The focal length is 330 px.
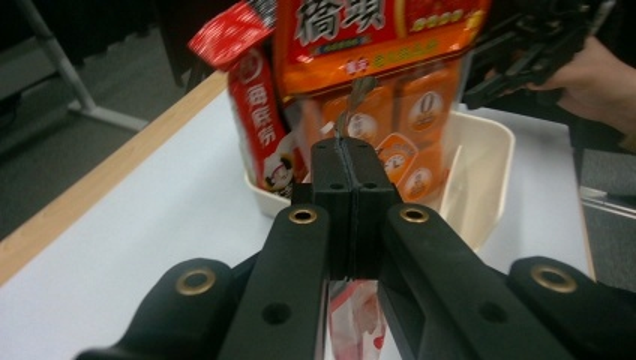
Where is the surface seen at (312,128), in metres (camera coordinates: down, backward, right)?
(-0.040, -0.247, -0.004)

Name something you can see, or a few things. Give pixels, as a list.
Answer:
- sachet [353, 321]

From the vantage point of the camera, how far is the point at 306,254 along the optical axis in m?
0.07

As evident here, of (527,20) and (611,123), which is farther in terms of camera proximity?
(611,123)

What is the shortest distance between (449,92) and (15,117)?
2.15 meters

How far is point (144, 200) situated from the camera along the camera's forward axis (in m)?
0.38

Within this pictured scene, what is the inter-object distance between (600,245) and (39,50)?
2274mm

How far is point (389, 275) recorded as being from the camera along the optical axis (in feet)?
0.27

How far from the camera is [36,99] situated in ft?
5.76

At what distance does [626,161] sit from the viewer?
1.33 m

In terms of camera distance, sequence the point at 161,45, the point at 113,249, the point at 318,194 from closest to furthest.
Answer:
the point at 318,194 → the point at 113,249 → the point at 161,45

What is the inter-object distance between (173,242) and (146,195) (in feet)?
0.27

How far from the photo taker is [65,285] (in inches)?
11.97

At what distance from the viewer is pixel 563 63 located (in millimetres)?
318

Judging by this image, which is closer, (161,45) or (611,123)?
(611,123)

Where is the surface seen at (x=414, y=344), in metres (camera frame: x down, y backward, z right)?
(0.034, -0.067, 0.020)

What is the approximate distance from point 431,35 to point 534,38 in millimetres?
160

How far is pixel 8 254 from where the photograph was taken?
1.145ft
